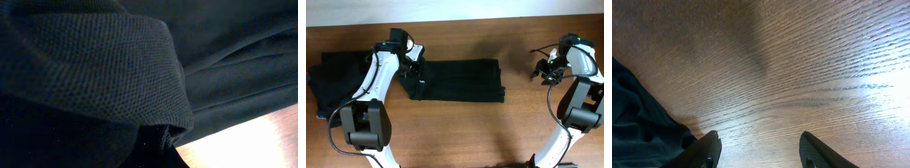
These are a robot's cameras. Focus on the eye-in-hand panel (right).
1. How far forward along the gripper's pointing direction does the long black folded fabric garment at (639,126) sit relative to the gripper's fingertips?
2.9 in
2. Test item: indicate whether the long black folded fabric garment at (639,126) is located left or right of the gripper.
left
